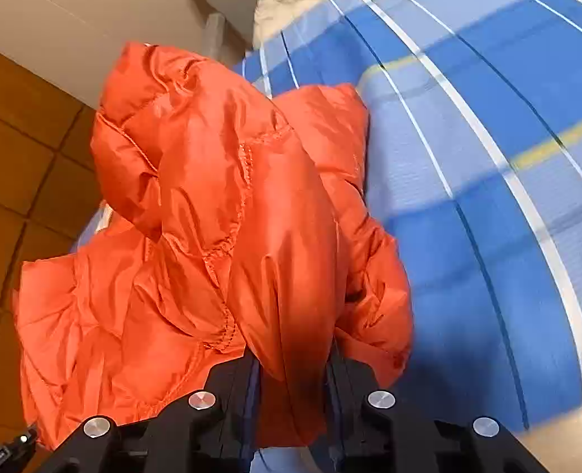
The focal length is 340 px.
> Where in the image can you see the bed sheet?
(542, 156)
